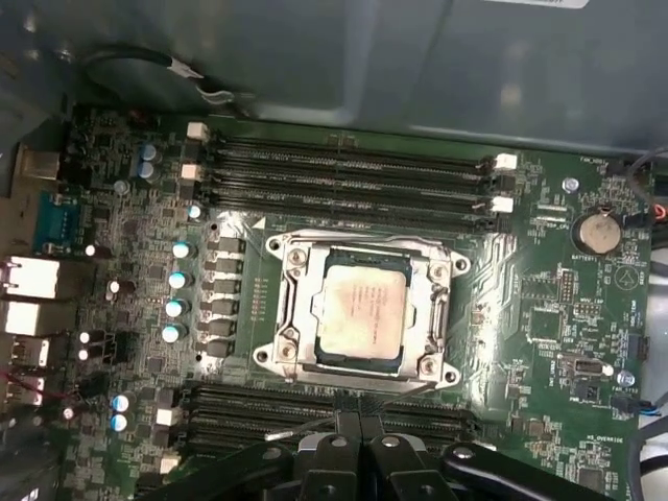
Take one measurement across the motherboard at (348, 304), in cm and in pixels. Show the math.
Actual size ≈ 29.2 cm
Edge pixels: (76, 304), (645, 304)
Size in pixels = 645 - 76 = 569 px
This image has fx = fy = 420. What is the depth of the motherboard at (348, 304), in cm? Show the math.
Distance = focal length * actual size / size in pixels = 420 * 29.2 / 569 = 21.6 cm
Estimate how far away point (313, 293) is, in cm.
20.4
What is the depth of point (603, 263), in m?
0.21
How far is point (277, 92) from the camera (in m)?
0.19
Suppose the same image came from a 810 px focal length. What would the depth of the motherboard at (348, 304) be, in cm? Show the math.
Distance = focal length * actual size / size in pixels = 810 * 29.2 / 569 = 41.6 cm
